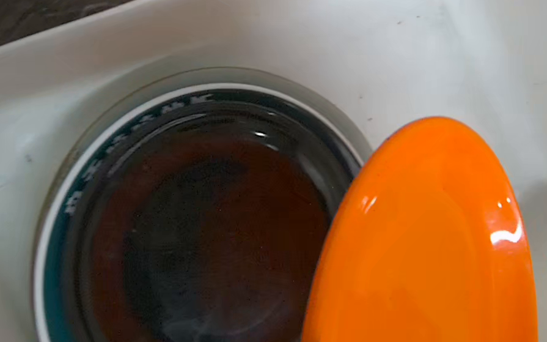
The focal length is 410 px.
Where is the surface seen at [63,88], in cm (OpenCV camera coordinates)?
(-11.4, -4.3, 23.2)

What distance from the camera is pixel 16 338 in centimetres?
21.0

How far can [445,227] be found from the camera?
0.14 m

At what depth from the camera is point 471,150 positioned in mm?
144

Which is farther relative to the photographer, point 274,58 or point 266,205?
point 274,58

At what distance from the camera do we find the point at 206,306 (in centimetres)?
21.9

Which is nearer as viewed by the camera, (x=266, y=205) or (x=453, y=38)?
(x=266, y=205)

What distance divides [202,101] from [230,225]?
0.06m

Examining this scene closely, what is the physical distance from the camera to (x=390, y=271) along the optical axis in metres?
0.13

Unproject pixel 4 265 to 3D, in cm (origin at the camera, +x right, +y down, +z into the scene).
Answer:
(-13.7, 4.4, 22.5)

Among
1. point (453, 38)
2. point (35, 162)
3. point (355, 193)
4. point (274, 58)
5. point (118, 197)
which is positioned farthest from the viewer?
point (453, 38)

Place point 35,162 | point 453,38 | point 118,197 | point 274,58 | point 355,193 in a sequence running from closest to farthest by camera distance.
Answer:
point 355,193 < point 118,197 < point 35,162 < point 274,58 < point 453,38

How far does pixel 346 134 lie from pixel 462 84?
126 mm

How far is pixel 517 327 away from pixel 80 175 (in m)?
0.20

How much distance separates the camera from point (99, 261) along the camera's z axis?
206mm

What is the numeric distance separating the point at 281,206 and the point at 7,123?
5.84 inches

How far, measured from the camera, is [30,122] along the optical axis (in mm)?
229

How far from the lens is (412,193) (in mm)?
135

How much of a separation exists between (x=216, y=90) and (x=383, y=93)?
12.8 cm

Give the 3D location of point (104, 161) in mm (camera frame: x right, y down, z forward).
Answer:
(-81, -5, 205)

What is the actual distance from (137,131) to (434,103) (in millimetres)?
207

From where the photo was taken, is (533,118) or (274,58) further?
(533,118)

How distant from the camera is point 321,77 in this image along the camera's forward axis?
0.895ft
